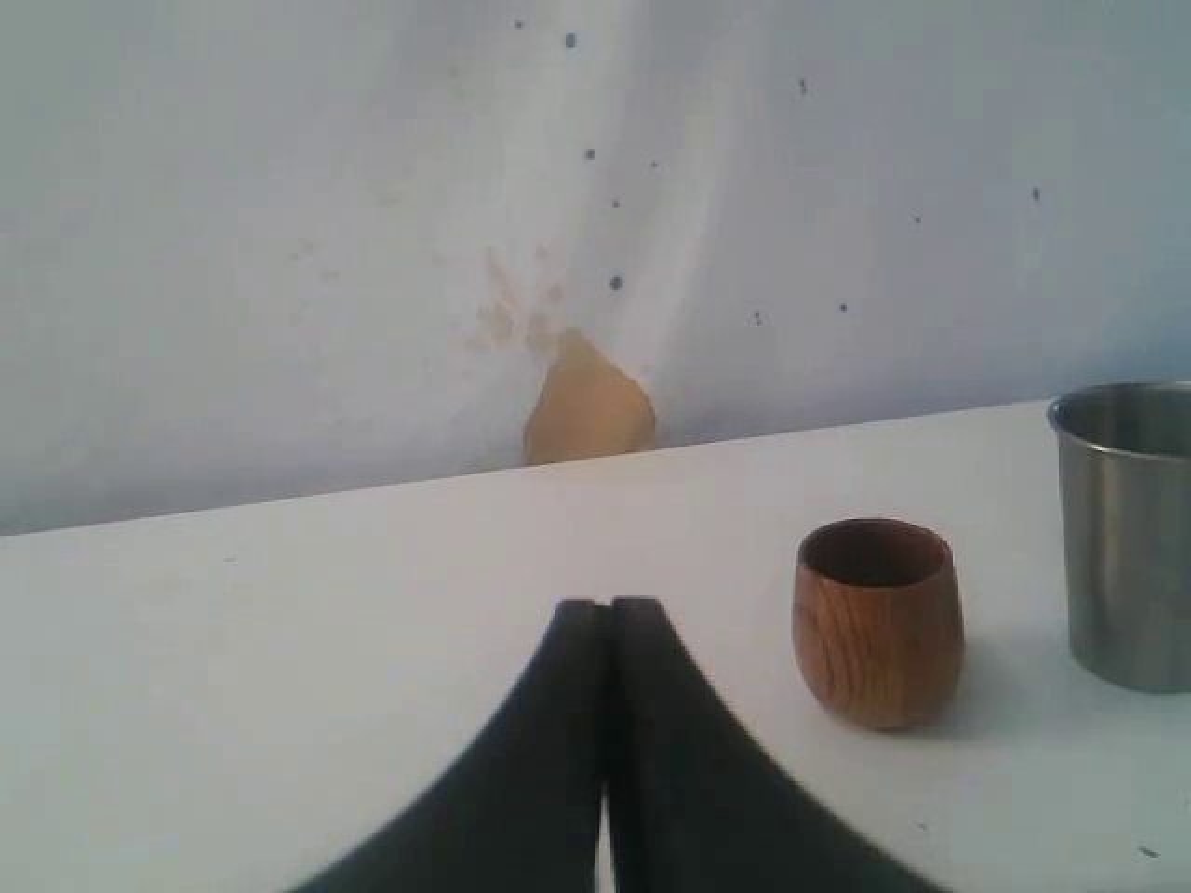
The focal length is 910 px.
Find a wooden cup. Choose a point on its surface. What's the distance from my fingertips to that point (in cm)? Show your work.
Where the fingertips would meet: at (605, 649), depth ≈ 12.0 cm
Wooden cup: at (875, 620), depth ≈ 38.7 cm
Ahead = object depth - fingertip depth = 38.7 - 12.0 = 26.7 cm
Right of the fingertips ≈ 11.7 cm
Down from the fingertips ≈ 5.9 cm
Distance = √(ahead² + right² + down²) = √(26.7² + 11.7² + 5.9²) = 29.7 cm
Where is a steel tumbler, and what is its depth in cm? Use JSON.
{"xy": [1126, 533], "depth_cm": 39.6}
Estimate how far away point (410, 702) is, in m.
0.485
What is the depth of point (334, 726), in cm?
47.2
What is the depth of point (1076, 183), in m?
0.731
